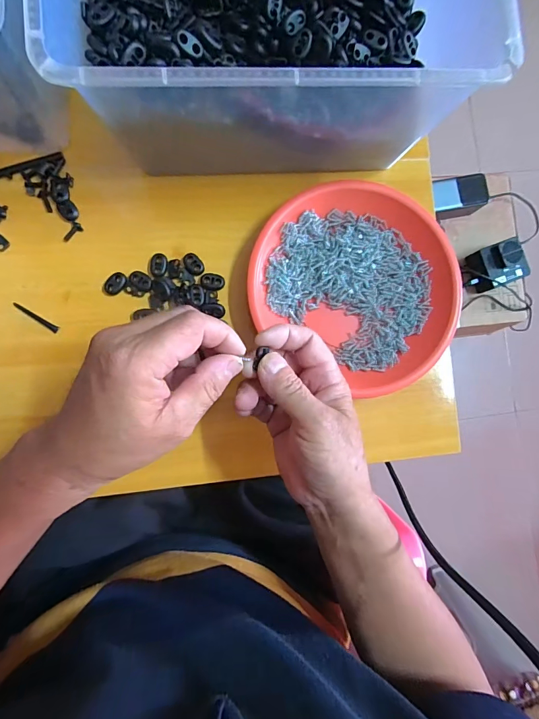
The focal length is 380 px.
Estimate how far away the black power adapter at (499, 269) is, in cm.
64.8
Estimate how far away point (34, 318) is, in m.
0.331
